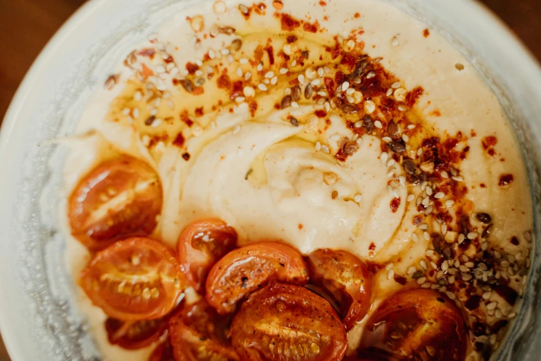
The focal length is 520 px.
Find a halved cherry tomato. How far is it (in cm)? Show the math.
Position in the image: (133, 280)
Endpoints: (79, 280), (184, 280)
Apparent span = 184 − 79 = 105 px
True span ≈ 2.8 cm
Depth = focal length × true span ÷ apparent span = 520 × 2.8 ÷ 105 = 13.9 cm
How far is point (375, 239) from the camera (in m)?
0.14
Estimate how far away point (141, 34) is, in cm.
13.9
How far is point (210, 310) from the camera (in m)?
0.14
